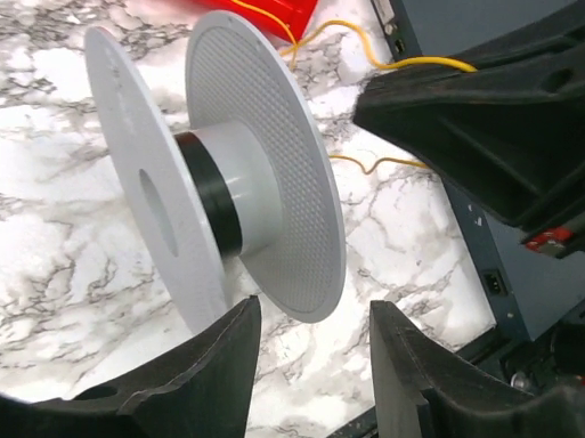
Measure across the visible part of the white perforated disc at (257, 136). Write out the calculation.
Actual size ≈ 18.3 cm
Edges: (211, 13), (326, 317)
Apparent size = √((326 − 211)² + (317 − 13)²) = 325 px
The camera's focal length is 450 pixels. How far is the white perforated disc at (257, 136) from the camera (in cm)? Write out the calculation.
Depth = focal length × actual size / apparent size = 450 × 18.3 / 325 = 25.3 cm
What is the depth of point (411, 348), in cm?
9.9
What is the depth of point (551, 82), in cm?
13.1
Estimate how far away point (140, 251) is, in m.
0.348
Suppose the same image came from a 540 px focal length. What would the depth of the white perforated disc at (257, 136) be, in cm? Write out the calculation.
Depth = focal length × actual size / apparent size = 540 × 18.3 / 325 = 30.4 cm
